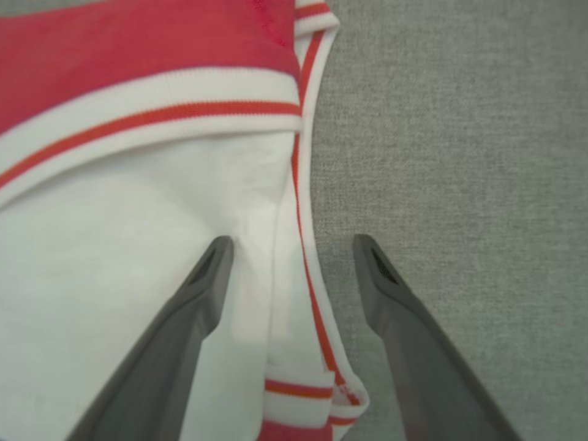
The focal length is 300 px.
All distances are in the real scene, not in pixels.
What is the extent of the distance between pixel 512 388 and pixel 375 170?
0.10 meters

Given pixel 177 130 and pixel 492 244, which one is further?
pixel 492 244

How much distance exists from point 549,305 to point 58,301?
175mm

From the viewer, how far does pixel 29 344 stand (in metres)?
0.10

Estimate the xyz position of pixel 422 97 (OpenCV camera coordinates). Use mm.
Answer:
(47, -45, 111)

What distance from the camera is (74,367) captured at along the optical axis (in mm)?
101

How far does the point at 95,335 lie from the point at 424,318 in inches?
4.16

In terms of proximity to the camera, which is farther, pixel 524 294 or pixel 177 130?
pixel 524 294

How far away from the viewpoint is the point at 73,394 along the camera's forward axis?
0.10 meters

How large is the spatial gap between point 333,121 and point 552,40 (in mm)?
89

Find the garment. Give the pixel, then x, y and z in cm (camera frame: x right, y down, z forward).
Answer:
[73,215], at (-7.4, -0.2, 9.7)

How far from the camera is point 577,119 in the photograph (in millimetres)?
112

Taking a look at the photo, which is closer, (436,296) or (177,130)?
(177,130)

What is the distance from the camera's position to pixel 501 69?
0.367 feet

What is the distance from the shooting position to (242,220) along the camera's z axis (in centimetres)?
10.1

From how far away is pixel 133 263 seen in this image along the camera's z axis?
0.332 ft

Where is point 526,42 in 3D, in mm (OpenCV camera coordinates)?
(87, -67, 112)

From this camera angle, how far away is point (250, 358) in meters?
0.10
